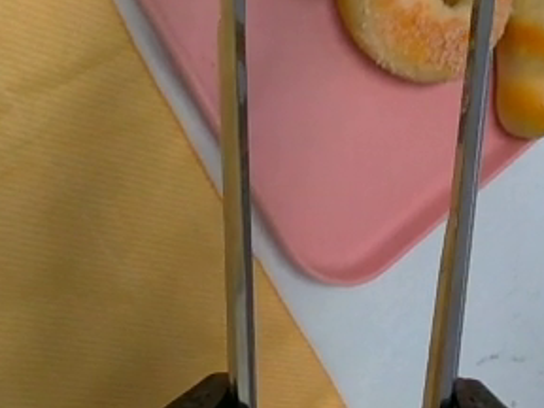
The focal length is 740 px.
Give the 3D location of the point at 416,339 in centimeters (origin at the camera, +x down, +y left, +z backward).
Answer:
(6.5, -7.0, -35.0)

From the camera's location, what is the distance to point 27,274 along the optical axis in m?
0.263

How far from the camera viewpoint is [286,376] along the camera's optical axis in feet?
1.032

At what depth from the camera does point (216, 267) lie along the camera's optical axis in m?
0.296

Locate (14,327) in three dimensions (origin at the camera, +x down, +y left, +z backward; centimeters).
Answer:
(4.3, 8.7, -26.3)

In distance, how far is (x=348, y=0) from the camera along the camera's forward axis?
300mm

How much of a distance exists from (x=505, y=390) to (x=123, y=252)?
22.3 centimetres

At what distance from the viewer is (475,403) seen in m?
0.119

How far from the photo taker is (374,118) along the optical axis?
12.83 inches

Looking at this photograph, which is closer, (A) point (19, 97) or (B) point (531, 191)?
(A) point (19, 97)

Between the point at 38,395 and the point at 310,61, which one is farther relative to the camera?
the point at 310,61

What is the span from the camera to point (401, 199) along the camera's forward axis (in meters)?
0.336

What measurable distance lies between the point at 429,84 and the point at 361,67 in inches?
1.17

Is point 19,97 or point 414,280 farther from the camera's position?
point 414,280

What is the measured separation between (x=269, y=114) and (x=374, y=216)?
0.067m

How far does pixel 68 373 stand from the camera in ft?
0.893

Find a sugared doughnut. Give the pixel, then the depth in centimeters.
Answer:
(384, 16), 29.5 centimeters

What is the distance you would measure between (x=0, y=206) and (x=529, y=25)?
0.230 meters
